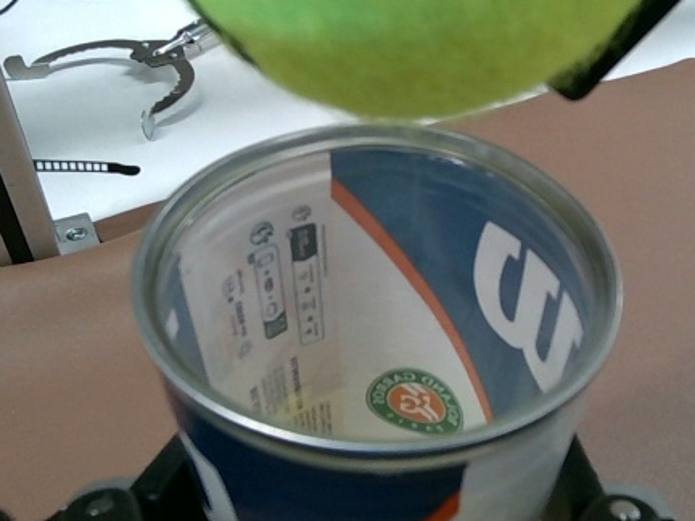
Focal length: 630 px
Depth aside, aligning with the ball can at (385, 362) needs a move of 0cm to the right and 2cm up.
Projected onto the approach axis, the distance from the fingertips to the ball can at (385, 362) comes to 1cm.
